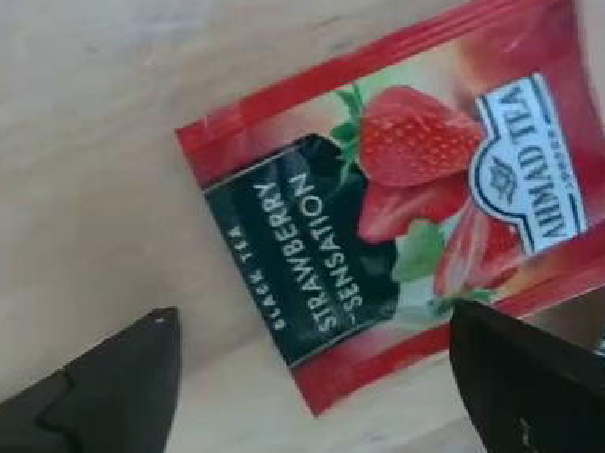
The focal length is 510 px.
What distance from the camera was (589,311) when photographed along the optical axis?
0.386 ft

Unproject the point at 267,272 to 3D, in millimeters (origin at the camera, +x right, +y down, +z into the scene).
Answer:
(-7, 9, 102)

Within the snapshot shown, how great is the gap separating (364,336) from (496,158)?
0.045m

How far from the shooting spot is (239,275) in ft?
0.349

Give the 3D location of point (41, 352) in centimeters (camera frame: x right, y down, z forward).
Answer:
(-5.5, 2.7, 10.3)

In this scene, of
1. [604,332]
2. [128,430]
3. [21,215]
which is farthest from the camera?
[604,332]

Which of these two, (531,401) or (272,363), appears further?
(272,363)

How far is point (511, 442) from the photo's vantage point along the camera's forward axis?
0.283ft

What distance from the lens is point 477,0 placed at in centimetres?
9.8

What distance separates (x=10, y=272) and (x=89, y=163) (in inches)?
1.09

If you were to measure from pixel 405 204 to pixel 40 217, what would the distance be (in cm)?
7.2

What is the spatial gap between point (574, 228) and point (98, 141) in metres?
0.098

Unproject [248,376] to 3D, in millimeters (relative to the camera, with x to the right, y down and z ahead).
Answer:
(-12, 33, 113)

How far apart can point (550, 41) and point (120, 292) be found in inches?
3.85

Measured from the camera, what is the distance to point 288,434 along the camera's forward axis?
12.0cm

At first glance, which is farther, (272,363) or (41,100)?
(272,363)

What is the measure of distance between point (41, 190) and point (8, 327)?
0.030 m

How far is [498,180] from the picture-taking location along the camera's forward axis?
105 mm

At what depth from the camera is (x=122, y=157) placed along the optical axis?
0.096 metres

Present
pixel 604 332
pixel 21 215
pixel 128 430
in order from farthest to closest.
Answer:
pixel 604 332 → pixel 21 215 → pixel 128 430

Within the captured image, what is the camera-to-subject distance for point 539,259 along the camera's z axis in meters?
0.112

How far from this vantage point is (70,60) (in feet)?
0.291
